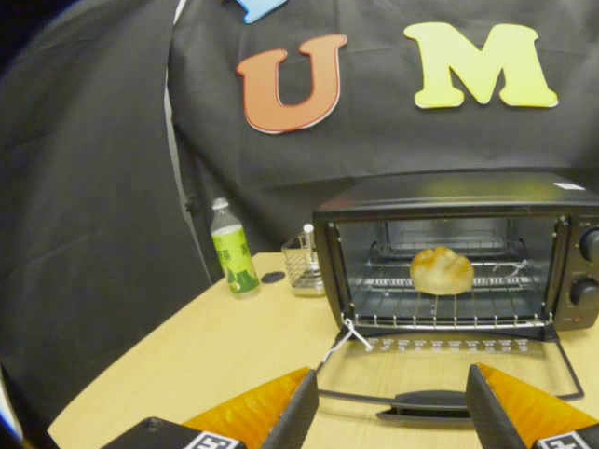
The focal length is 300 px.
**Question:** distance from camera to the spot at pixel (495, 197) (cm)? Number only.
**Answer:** 26.0

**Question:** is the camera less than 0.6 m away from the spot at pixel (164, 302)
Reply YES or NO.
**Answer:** NO.

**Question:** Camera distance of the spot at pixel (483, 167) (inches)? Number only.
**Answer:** 22.5

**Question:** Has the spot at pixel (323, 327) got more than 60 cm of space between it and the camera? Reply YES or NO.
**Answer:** NO.

